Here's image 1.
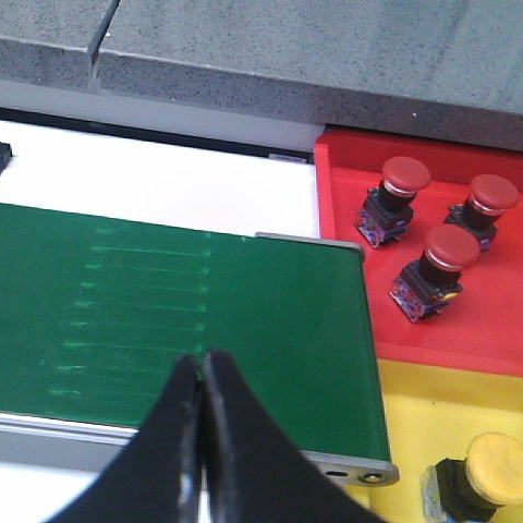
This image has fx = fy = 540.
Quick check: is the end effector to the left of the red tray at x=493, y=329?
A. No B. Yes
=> B.
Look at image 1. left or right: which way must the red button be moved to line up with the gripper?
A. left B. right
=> A.
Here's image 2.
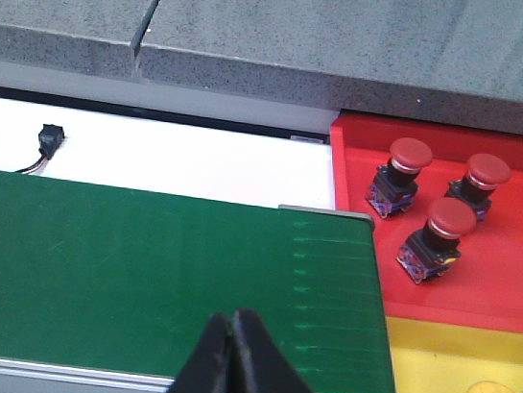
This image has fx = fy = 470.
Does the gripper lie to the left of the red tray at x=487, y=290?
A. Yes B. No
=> A.
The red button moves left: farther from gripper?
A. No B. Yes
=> A.
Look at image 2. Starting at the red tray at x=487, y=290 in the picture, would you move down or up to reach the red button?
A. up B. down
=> A.
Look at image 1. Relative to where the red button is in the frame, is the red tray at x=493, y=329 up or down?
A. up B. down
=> B.
